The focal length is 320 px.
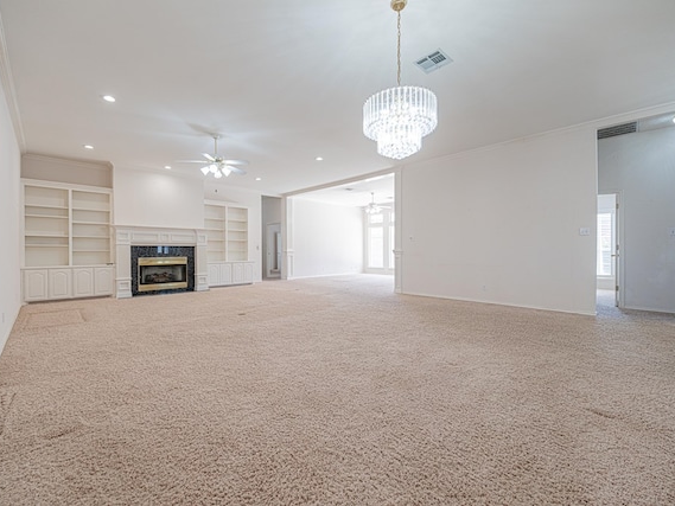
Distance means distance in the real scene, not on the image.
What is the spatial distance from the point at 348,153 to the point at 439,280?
10.8 feet

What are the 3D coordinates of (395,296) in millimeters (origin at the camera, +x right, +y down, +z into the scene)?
(1247, 954, 6935)

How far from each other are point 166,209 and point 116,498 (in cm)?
735

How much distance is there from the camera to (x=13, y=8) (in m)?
2.43

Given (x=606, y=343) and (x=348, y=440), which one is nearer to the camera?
(x=348, y=440)

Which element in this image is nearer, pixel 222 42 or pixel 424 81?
pixel 222 42

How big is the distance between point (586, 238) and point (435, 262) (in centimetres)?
256

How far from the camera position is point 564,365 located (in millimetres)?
2841

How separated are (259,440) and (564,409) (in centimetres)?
188

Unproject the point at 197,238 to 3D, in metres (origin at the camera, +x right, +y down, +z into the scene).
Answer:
(-3.64, -0.37, 8.02)

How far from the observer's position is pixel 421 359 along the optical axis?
292 cm

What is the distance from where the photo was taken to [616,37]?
3.00 meters

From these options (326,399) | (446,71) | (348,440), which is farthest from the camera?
(446,71)

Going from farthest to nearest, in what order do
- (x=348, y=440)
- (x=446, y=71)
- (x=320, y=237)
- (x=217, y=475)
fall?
(x=320, y=237), (x=446, y=71), (x=348, y=440), (x=217, y=475)

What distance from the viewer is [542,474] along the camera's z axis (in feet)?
4.76

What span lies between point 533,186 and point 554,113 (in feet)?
4.29

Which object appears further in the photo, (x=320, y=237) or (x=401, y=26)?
(x=320, y=237)

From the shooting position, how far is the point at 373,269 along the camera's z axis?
13.4 meters

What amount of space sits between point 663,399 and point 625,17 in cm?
302

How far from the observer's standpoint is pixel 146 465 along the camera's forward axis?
1.42m

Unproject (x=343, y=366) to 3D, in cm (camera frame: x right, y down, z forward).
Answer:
(4, 98, 272)

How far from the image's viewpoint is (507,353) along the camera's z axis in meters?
3.14

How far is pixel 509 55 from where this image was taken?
3213 millimetres
